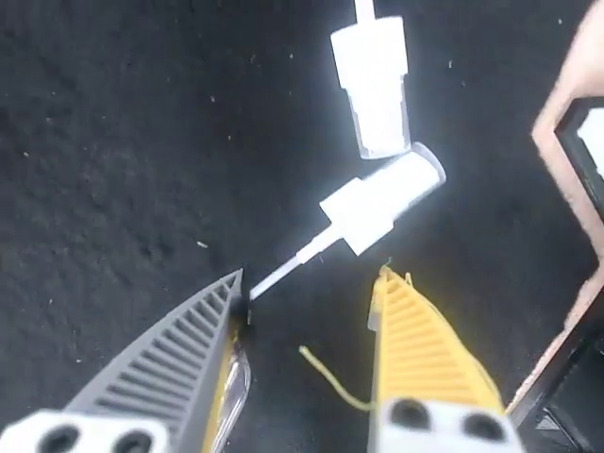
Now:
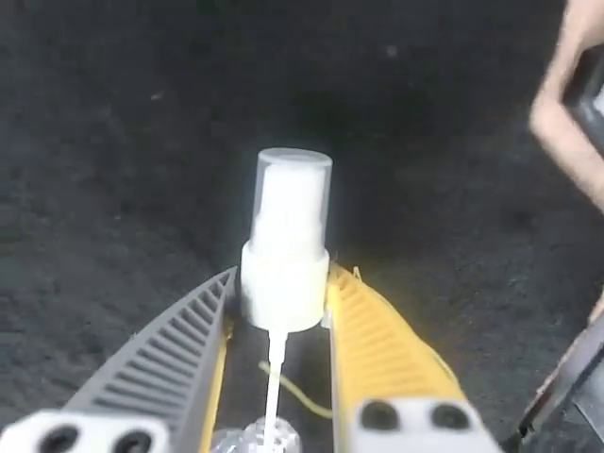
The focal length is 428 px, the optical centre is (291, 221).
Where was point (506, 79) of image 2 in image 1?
[518, 109]
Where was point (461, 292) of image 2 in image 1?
[464, 273]
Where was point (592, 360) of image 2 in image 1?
[565, 365]
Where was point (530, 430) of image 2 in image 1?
hidden
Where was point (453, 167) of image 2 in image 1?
[473, 165]
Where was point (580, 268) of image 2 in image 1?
[561, 273]
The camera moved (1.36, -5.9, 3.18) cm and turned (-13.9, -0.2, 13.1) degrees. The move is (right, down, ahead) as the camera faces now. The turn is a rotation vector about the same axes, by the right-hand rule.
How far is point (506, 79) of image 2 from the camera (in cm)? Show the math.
In image 1: (518, 109)
Lens distortion: small
With the camera's turn undone = (518, 109) rotated by (13.9, 0.2, -13.1) degrees = (499, -69)
Parallax in y = -69 - 79 = -148 px
Pixels from centre = -69 - 221 = -290 px
Depth = (focal length * move down - pixels from centre * move ahead) / parallax = (428 * (-5.9) - (-290) * 3.18) / (-148) = (-2525.2 - (-922.2)) / (-148) = -1603 / (-148) = 10.8 cm
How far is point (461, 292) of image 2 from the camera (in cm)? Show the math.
In image 1: (464, 273)
Lens distortion: small
With the camera's turn undone = (464, 273) rotated by (13.9, 0.2, -13.1) degrees = (463, 128)
Parallax in y = 128 - 292 = -164 px
Pixels from centre = 128 - 221 = -93 px
Depth = (focal length * move down - pixels from centre * move ahead) / parallax = (428 * (-5.9) - (-93) * 3.18) / (-164) = (-2525.2 - (-295.74)) / (-164) = -2229.46 / (-164) = 13.6 cm
